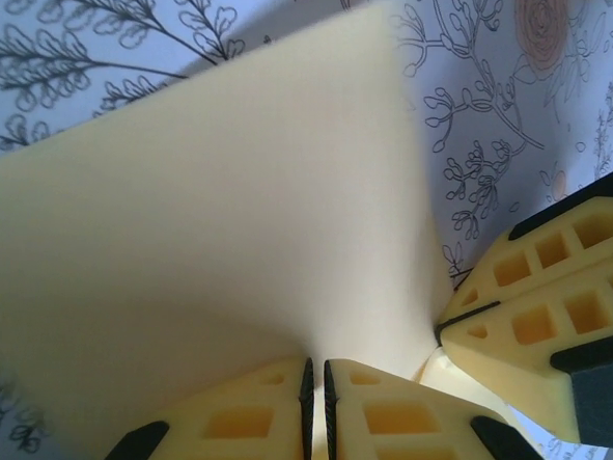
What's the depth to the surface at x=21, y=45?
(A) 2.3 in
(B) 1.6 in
A
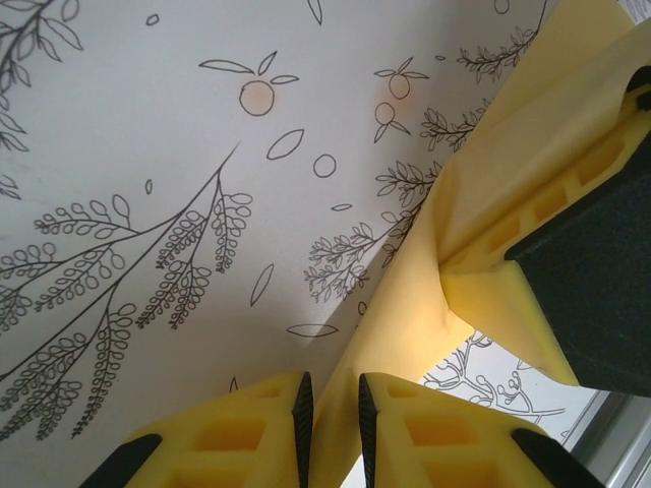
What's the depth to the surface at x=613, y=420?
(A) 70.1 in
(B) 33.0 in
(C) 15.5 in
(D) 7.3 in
D
